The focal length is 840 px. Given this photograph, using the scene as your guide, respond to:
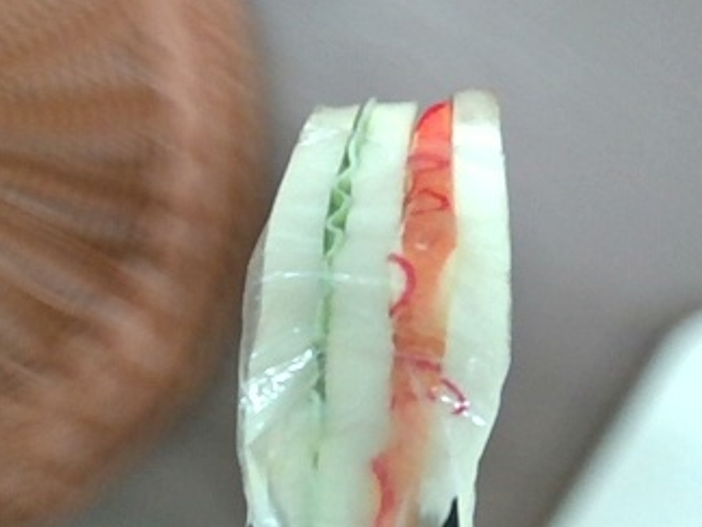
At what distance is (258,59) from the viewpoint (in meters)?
0.305

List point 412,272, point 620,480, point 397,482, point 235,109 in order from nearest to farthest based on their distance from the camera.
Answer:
point 397,482 < point 412,272 < point 235,109 < point 620,480

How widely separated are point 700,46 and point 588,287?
0.098 m

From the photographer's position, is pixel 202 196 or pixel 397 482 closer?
pixel 397 482

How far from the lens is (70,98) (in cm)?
29.9

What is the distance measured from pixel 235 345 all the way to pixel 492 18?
6.07 inches

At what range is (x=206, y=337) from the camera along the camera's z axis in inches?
10.65

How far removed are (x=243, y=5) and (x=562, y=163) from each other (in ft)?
0.421

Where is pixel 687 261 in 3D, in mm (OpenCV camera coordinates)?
(129, -1, 311)

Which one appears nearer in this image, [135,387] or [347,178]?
[347,178]

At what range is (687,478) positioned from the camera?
1.059 feet

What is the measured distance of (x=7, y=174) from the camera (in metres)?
0.305

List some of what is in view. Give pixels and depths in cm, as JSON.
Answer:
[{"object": "pale triangular sandwich wedge", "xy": [375, 380], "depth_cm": 14.4}]

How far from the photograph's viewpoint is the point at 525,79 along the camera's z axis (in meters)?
0.302

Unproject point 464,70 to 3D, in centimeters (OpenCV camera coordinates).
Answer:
(4.2, -7.0, 30.3)

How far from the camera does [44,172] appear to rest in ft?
0.996

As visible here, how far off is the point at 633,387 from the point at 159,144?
199 millimetres

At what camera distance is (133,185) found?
30.0 cm
